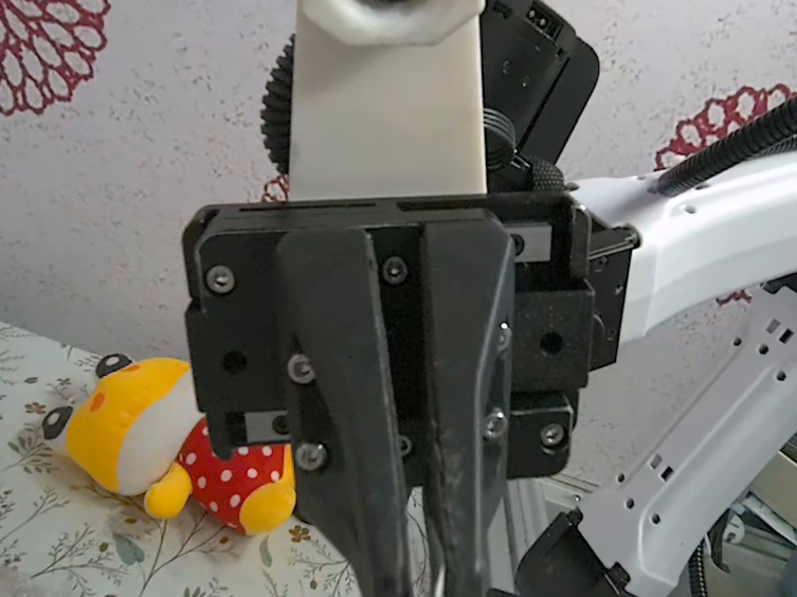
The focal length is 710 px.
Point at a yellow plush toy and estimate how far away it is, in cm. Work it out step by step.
Pixel: (137, 439)
Opposite edges: (95, 388), (278, 525)
Span in the image = sqrt((278 - 95)**2 + (525 - 388)**2) = 229 px
Actual span ~ 17.0 cm
Distance = focal length * actual span / span in the image = 710 * 17.0 / 229 = 52.7 cm
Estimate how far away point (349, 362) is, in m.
0.130
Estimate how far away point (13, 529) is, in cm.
49.6
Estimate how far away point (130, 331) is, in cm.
74.7
